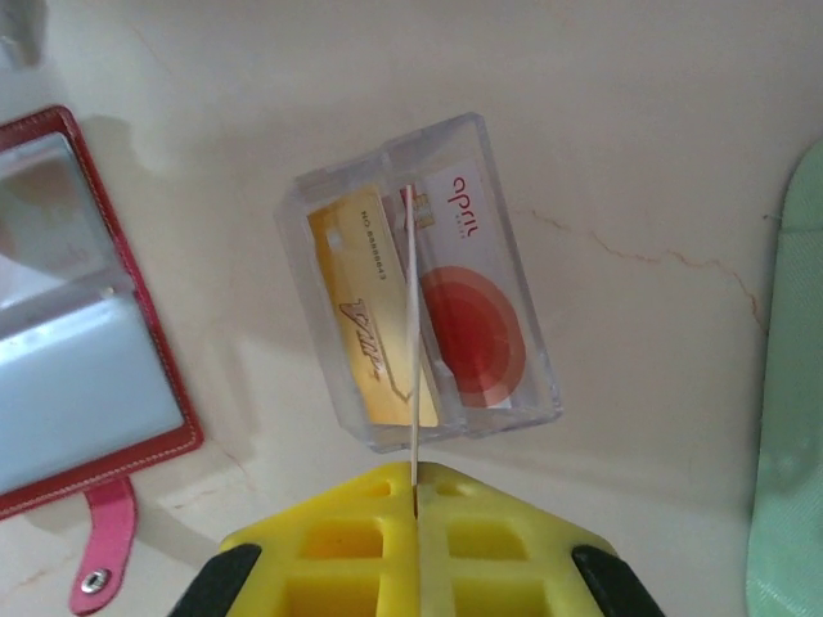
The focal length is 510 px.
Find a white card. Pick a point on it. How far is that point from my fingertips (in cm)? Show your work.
Where the fingertips would meet: at (416, 489), depth ≈ 9.4 cm
White card: at (470, 321), depth ≈ 17.4 cm
Forward = object depth - fingertip depth = 17.4 - 9.4 = 8.0 cm
Right of the fingertips ≈ 2.0 cm
Down from the fingertips ≈ -2.9 cm
Total distance = √(forward² + right² + down²) = √(8.0² + 2.0² + (-2.9)²) = 8.7 cm
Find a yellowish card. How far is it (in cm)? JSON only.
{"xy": [367, 328], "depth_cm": 19.3}
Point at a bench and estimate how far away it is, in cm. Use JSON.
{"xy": [643, 116], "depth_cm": 21.6}
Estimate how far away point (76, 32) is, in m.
0.209
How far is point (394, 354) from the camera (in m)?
0.187
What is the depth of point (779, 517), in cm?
20.7
